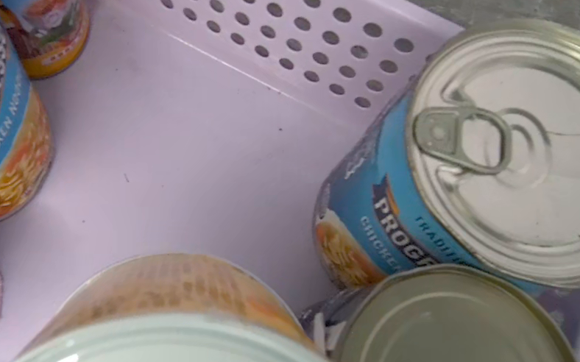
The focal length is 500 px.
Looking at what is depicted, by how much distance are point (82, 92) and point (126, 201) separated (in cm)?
6.5

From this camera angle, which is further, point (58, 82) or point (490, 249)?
point (58, 82)

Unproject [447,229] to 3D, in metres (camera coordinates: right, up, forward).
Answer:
(0.046, -0.015, 0.172)

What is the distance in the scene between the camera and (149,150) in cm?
26.5

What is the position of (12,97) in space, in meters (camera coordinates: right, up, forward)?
(-0.112, 0.033, 0.184)

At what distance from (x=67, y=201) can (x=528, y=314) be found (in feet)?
0.668

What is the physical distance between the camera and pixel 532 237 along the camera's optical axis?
0.177 meters

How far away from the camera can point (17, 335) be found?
0.716ft

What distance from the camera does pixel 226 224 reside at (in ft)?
0.862

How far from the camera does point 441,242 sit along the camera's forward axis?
0.176m

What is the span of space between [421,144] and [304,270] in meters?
0.110

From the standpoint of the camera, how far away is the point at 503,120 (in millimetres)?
187

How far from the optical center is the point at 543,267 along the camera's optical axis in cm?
17.4

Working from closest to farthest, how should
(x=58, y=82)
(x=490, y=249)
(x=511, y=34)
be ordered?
(x=490, y=249) → (x=511, y=34) → (x=58, y=82)

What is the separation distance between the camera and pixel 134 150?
10.35 inches

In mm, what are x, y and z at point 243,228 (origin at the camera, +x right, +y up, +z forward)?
(-27, -24, 265)

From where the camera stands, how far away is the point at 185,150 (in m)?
0.270

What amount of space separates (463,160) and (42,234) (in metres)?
0.192

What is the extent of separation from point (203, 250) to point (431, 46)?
0.132 metres

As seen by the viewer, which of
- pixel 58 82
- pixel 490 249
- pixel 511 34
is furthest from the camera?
pixel 58 82

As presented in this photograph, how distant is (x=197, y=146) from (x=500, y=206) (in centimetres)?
15.1
